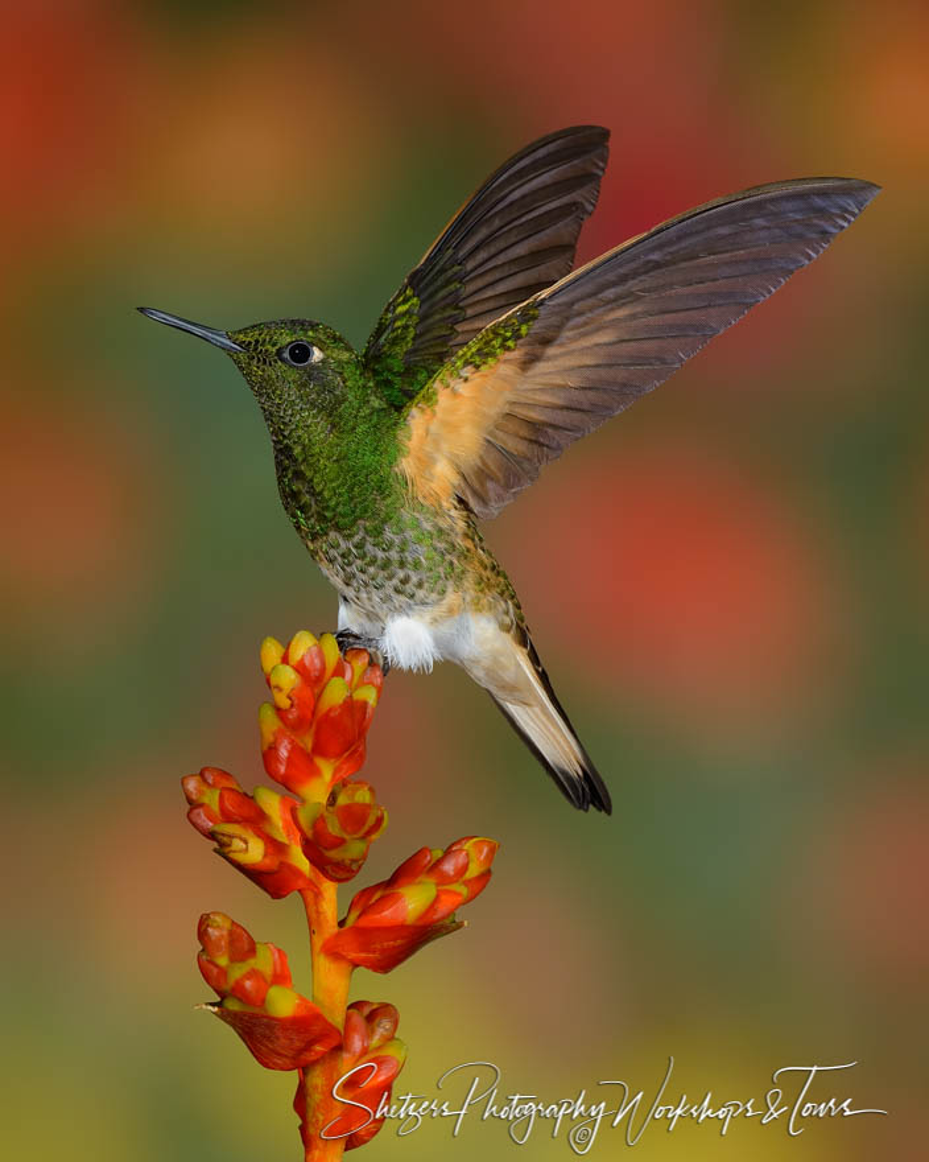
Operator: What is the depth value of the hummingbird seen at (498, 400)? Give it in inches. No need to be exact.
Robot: 14
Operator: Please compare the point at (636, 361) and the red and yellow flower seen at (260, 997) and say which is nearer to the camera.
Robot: red and yellow flower seen at (260, 997)
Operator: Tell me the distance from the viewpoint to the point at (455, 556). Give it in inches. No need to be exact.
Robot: 14
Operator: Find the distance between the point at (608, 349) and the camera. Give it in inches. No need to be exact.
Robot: 13
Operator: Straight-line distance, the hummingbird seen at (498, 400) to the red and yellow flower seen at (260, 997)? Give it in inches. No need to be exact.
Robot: 5
